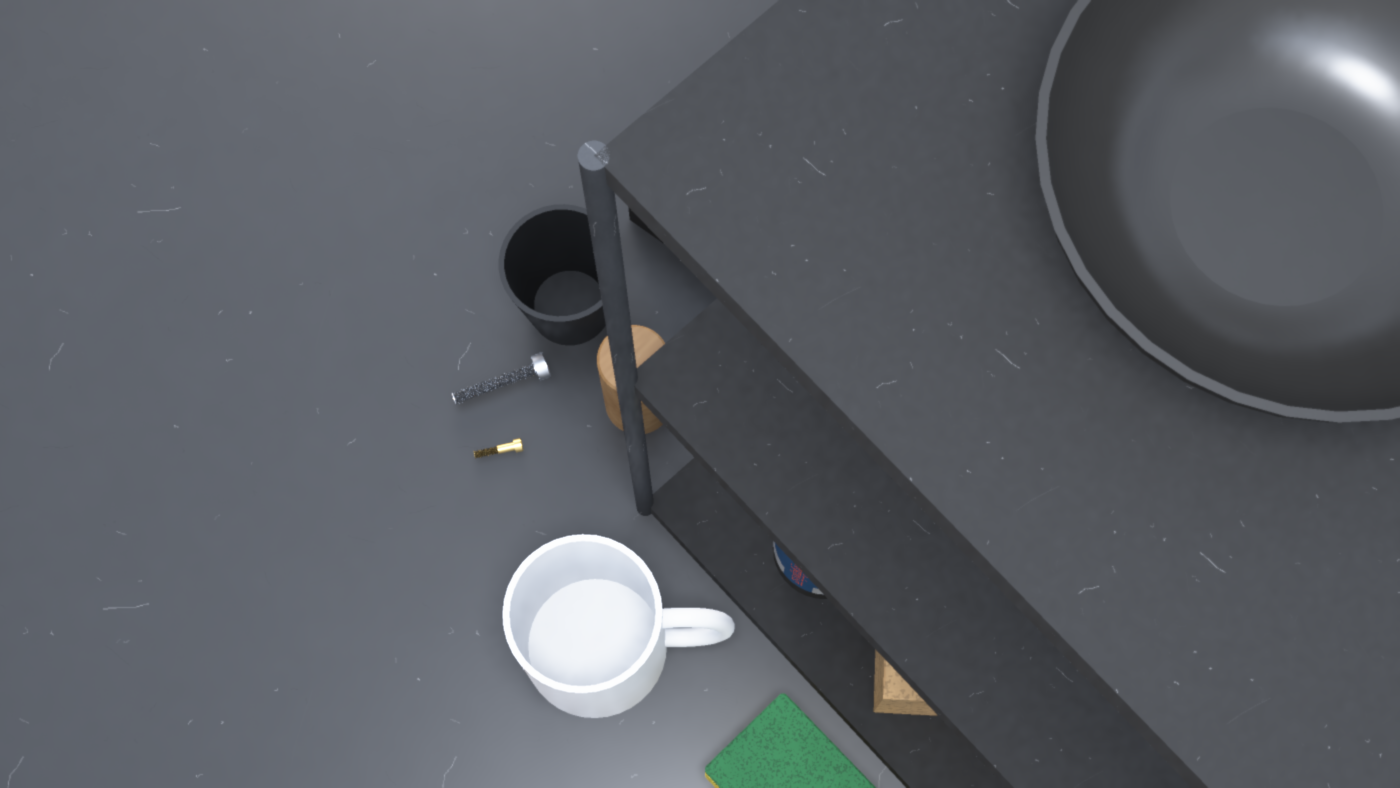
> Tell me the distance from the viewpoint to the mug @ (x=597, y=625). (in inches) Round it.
Roughly 41 inches.
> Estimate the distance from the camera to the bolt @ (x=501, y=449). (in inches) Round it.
Roughly 42 inches.
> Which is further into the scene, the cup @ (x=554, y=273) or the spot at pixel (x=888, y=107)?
The cup @ (x=554, y=273).
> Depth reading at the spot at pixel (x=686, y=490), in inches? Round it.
Roughly 42 inches.
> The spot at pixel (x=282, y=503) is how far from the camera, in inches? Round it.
Roughly 42 inches.
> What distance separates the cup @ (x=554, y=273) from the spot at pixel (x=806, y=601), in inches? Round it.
Roughly 9 inches.
